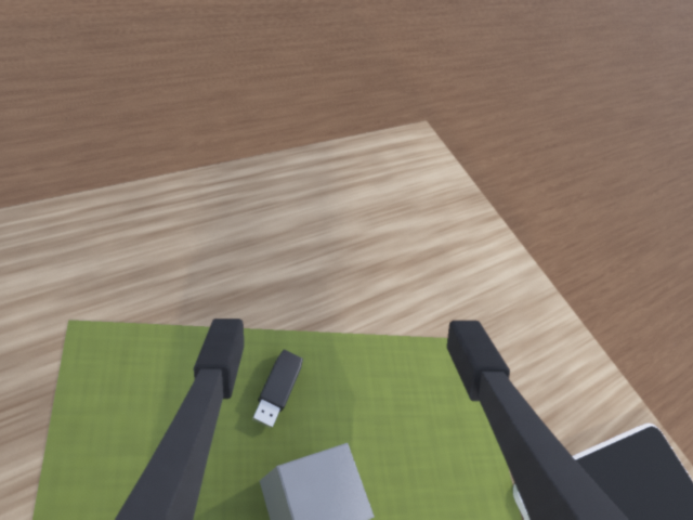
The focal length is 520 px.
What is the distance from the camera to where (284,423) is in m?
0.304

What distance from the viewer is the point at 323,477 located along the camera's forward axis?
25.4 cm

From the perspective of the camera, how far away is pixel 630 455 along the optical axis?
0.369 m

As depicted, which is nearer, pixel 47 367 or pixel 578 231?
pixel 47 367

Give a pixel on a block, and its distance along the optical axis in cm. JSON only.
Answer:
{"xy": [316, 489], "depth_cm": 25.0}

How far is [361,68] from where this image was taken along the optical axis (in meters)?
1.634

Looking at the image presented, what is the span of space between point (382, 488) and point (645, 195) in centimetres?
180.5

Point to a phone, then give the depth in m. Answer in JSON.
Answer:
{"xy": [641, 477], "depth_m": 0.363}

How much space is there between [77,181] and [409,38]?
1252 mm

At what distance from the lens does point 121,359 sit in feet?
0.949

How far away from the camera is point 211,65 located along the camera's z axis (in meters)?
1.409

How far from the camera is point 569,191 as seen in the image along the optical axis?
165.7 centimetres

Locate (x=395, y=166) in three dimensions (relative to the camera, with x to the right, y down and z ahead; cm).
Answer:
(4.2, -8.3, 45.8)

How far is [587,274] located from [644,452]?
3.925ft

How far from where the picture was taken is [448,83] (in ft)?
5.751

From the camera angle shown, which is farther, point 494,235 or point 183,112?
point 183,112

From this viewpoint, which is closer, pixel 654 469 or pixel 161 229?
pixel 161 229

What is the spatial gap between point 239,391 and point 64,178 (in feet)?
3.185

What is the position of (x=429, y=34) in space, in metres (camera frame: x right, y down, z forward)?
(0.293, -0.813, 1.882)

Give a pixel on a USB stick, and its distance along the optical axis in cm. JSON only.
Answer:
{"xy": [277, 388], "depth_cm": 30.3}
